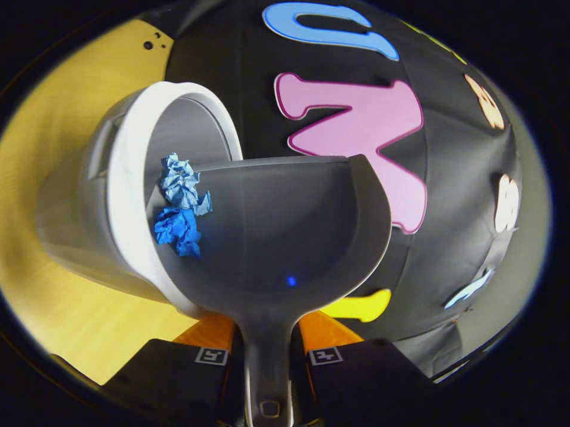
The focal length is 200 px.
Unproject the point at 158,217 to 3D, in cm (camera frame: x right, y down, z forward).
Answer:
(-10.2, 0.4, 12.9)

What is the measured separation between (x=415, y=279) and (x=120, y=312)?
58.6 cm

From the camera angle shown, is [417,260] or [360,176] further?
[417,260]

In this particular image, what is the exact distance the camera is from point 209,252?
0.14 m

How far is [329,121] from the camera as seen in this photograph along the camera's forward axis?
0.26 m

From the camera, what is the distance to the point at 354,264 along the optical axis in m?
0.12

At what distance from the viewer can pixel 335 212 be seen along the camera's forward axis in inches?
5.95

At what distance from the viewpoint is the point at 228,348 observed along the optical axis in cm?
6.6

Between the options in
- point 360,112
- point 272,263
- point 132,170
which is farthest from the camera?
point 360,112

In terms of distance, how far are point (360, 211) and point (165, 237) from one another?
159mm

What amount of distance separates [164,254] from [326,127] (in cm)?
28.4

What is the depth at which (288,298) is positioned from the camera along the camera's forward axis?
120 mm

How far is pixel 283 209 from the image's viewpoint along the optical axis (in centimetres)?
15.4

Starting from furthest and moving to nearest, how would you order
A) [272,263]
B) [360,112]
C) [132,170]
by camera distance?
[360,112], [272,263], [132,170]

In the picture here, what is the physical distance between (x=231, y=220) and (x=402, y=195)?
0.28m

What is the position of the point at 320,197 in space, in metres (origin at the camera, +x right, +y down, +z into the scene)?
(0.030, -0.015, 0.155)

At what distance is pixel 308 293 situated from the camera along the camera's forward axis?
0.399 feet

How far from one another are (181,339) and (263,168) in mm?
161

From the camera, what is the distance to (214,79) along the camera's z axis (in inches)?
9.79

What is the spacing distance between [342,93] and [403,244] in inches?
12.47

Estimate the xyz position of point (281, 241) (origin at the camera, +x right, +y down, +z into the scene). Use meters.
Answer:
(-0.003, 0.024, 0.147)

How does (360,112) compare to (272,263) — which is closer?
(272,263)

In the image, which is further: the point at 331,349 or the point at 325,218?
the point at 325,218
